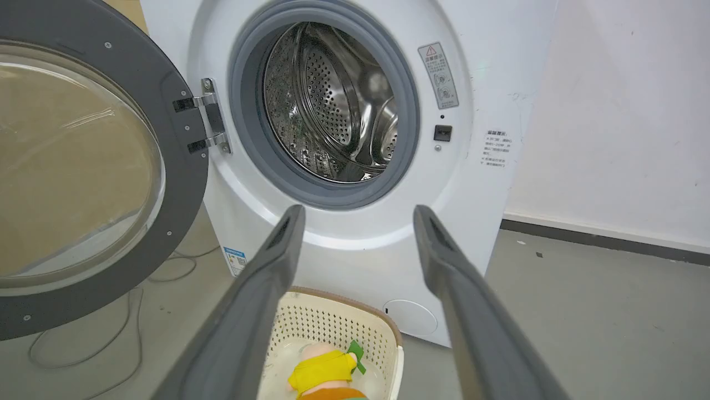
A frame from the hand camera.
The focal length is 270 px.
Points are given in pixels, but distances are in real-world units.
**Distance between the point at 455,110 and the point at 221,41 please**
Roughly 38 centimetres

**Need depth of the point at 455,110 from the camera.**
Roughly 35 centimetres

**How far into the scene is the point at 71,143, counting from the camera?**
Roughly 33 centimetres

